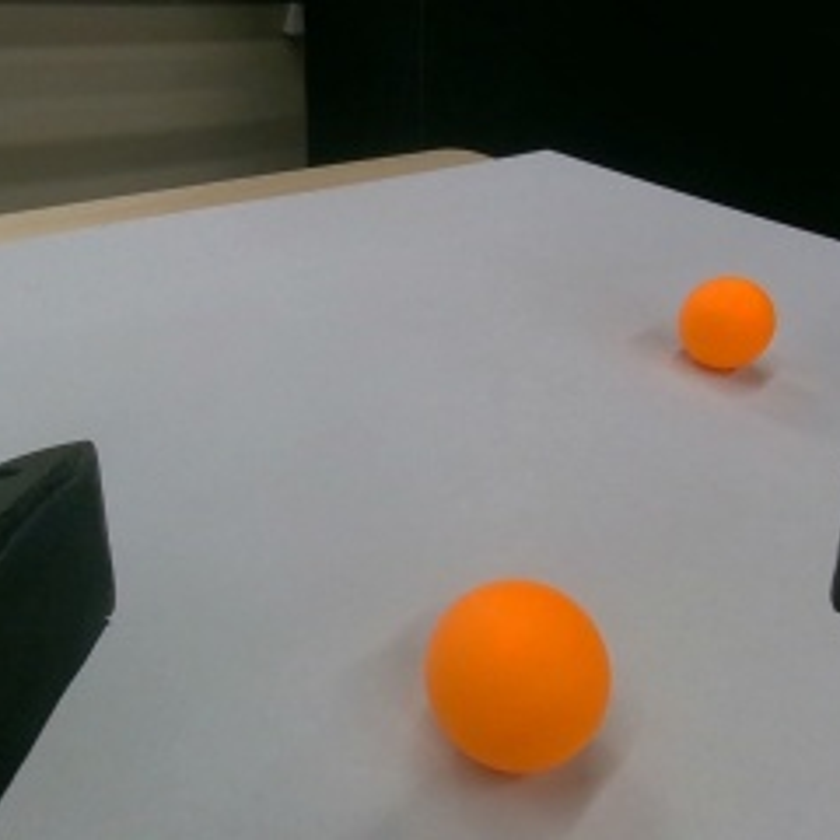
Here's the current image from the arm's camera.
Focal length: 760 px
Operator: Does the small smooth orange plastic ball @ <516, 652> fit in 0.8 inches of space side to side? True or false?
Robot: false
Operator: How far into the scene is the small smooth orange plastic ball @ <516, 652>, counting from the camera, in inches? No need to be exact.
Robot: 6 inches
